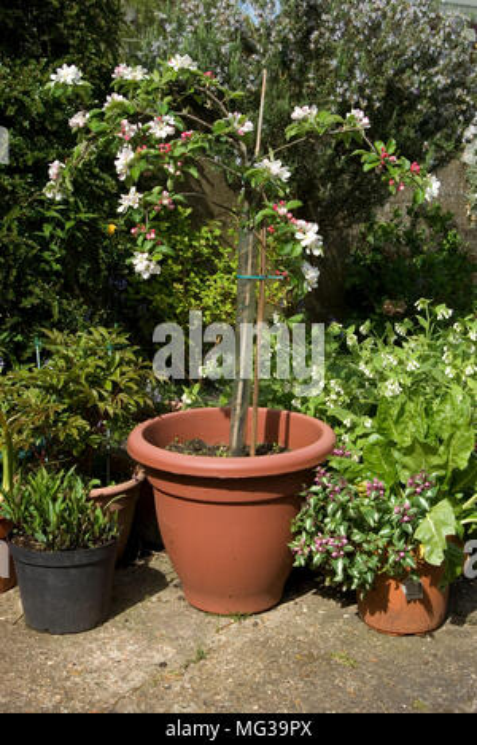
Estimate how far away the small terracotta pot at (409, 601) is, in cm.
262.1
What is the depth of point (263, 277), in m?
2.742
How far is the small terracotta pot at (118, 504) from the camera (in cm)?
302.1
